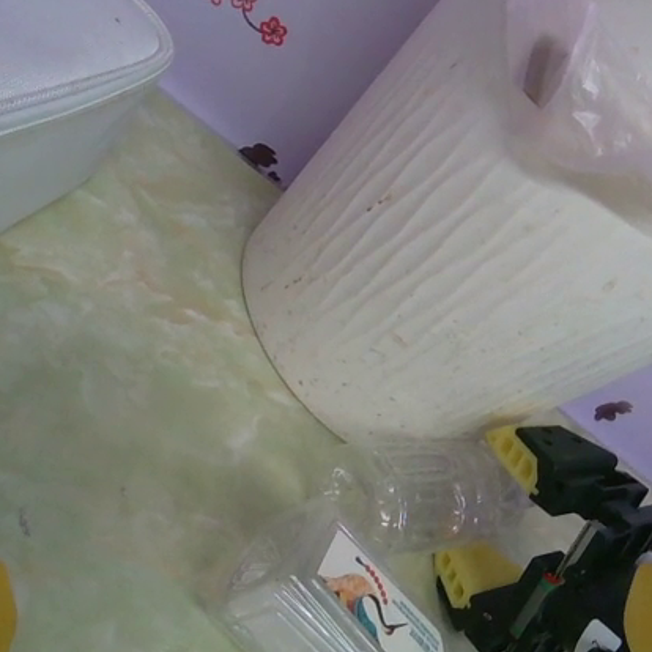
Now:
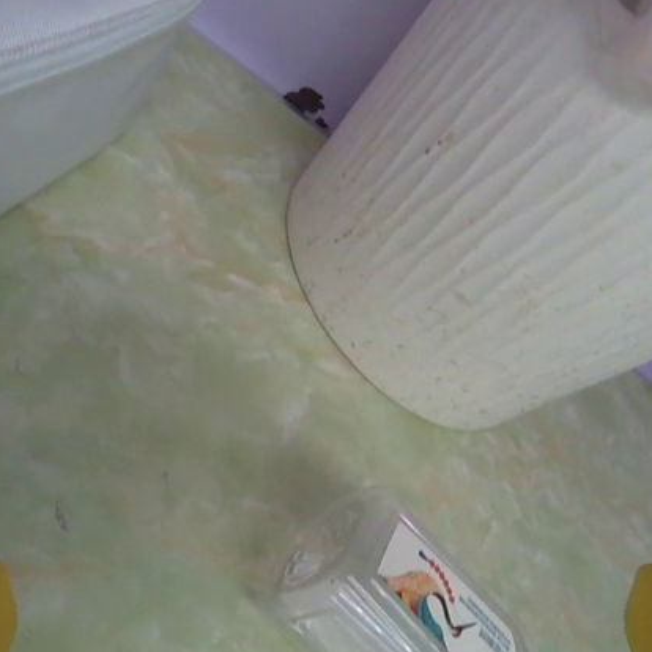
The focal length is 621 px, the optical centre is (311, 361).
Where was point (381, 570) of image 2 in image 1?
[321, 572]
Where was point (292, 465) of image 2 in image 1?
[240, 485]
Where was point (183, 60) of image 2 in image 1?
[149, 112]
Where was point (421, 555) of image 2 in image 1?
[357, 560]
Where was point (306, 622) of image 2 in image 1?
[252, 623]
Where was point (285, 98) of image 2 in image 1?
[241, 152]
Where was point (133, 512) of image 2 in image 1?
[91, 523]
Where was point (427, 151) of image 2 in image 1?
[369, 205]
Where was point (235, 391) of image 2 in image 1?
[189, 415]
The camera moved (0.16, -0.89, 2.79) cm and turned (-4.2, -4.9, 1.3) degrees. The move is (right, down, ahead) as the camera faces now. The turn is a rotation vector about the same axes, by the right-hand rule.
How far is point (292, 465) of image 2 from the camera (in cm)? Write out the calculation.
In image 1: (240, 485)
Lens distortion: small
With the camera's turn undone = (240, 485) rotated by (4.2, 4.9, -1.3) degrees = (296, 439)
Shift in y = 439 − 465 = -26 px
Pixels from centre = 439 − 361 = 78 px
Depth = (focal length × move down − pixels from centre × move ahead) ÷ shift = (621 × (-0.89) − 78 × 2.79) ÷ (-26) = (-552.69 − 217.62) ÷ (-26) = -770.31 ÷ (-26) = 29.6 cm
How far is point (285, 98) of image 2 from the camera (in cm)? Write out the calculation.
In image 1: (241, 152)
Lens distortion: small
With the camera's turn undone = (241, 152) rotated by (4.2, 4.9, -1.3) degrees = (288, 103)
Shift in y = 103 − 98 = 5 px, too small to triangulate
Depth by eye ≈ 48.8 cm
